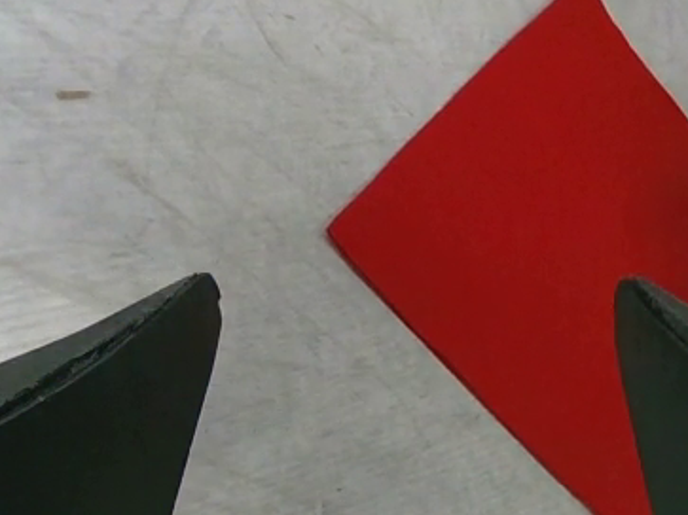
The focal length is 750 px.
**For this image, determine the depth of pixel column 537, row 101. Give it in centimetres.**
34.5

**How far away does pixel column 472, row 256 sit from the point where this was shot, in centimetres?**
31.5

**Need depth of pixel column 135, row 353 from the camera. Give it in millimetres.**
117

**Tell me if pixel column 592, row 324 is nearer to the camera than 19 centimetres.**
No

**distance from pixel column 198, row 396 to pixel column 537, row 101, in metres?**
0.253

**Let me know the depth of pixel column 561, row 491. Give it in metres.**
0.309

